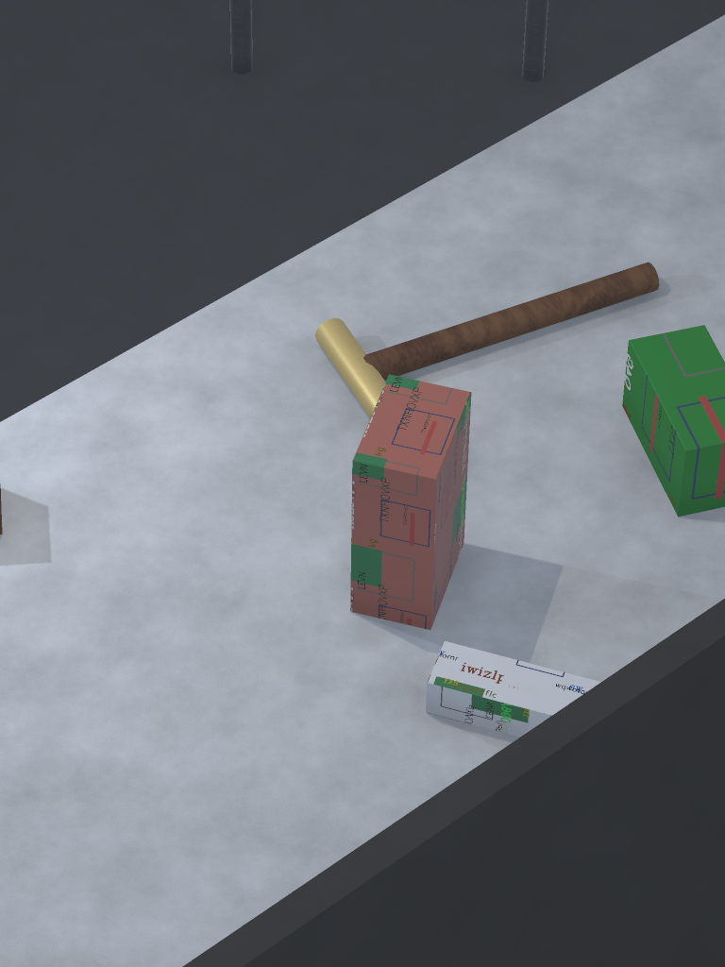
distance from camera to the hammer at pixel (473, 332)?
I'd say 2.65 meters.

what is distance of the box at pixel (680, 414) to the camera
The box at pixel (680, 414) sits about 2.51 meters away.

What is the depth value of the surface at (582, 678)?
The surface at (582, 678) sits about 2.38 meters away.

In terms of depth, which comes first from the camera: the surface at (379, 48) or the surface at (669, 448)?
That's the surface at (669, 448).

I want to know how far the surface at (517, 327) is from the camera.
Maybe 2.66 meters.

